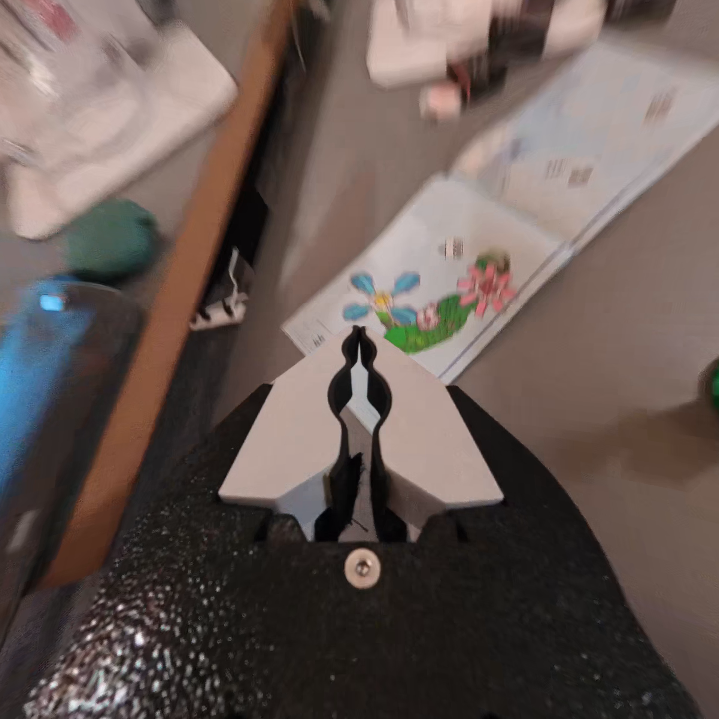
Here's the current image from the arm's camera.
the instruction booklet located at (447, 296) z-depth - 0.235 m
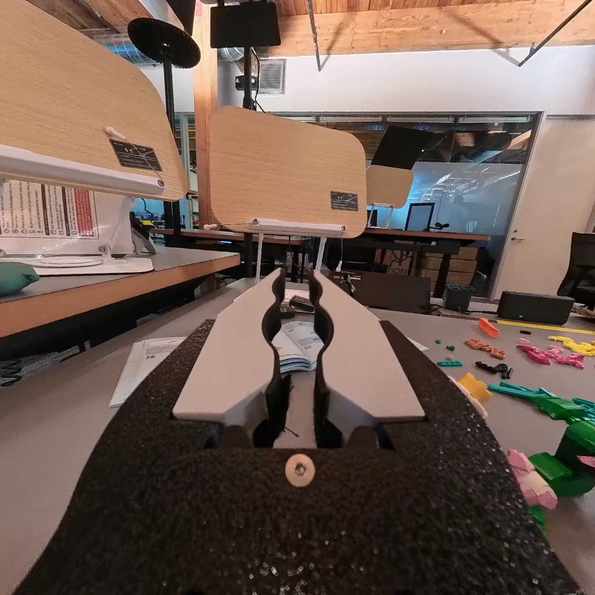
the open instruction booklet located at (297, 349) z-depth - 0.321 m
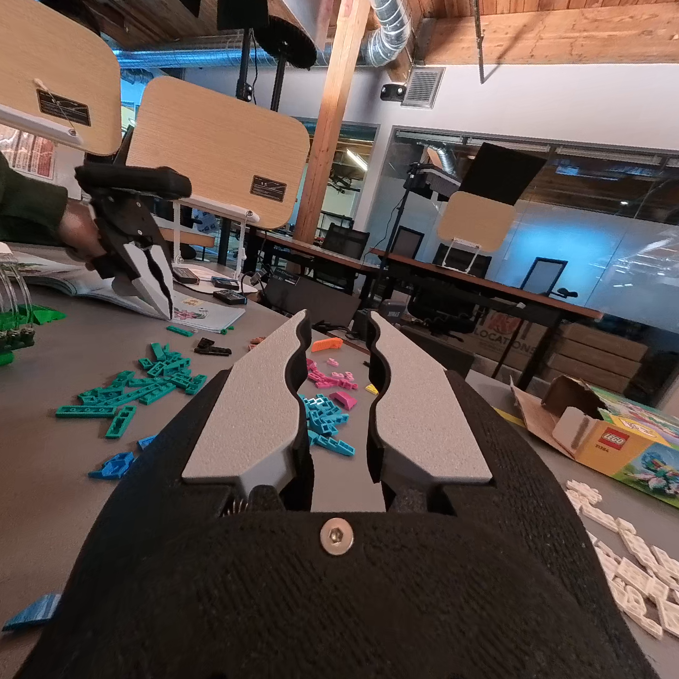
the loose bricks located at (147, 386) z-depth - 0.248 m
